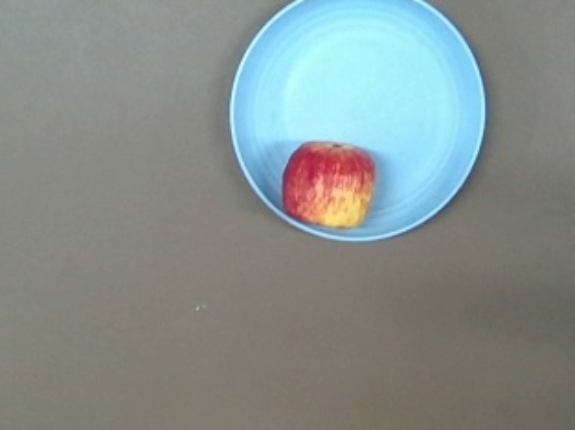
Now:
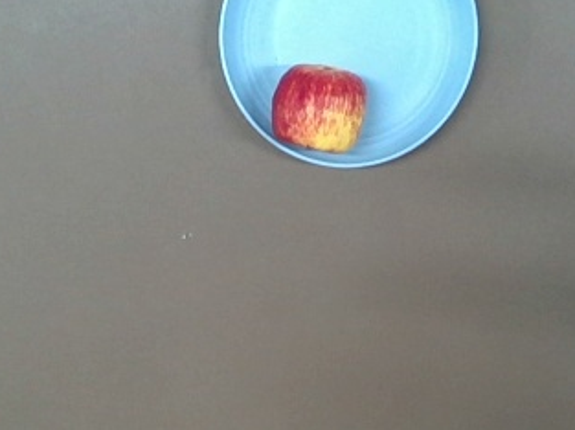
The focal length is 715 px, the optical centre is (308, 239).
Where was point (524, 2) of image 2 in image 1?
[531, 76]
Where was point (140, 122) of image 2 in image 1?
[154, 196]
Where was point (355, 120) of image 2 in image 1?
[364, 197]
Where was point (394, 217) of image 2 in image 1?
[405, 287]
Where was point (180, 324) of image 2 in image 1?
[194, 394]
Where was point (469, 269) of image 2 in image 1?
[482, 338]
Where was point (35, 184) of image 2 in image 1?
[52, 257]
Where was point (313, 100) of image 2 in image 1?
[322, 179]
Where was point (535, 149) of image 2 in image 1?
[546, 219]
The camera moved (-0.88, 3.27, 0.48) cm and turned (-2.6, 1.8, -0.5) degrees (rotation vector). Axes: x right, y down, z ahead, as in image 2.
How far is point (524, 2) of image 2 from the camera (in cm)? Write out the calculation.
Match in image 1: (531, 76)
Lens distortion: small
Corrected for the turn = (531, 76) rotated by (2.6, -1.8, 0.5) degrees = (511, 45)
Shift in y = 45 - 2 = 43 px
Pixels from centre = 45 - 239 = -194 px
Depth = (focal length * move down - pixels from centre * move ahead) / shift = (715 * 3.27 - (-194) * 0.48) / 43 = (2338.05 - (-93.12)) / 43 = 2431.17 / 43 = 56.5 cm
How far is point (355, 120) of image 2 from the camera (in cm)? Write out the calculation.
Match in image 1: (364, 197)
Lens distortion: small
Corrected for the turn = (364, 197) rotated by (2.6, -1.8, 0.5) degrees = (342, 165)
Shift in y = 165 - 120 = 45 px
Pixels from centre = 165 - 239 = -74 px
Depth = (focal length * move down - pixels from centre * move ahead) / shift = (715 * 3.27 - (-74) * 0.48) / 45 = (2338.05 - (-35.52)) / 45 = 2373.57 / 45 = 52.7 cm
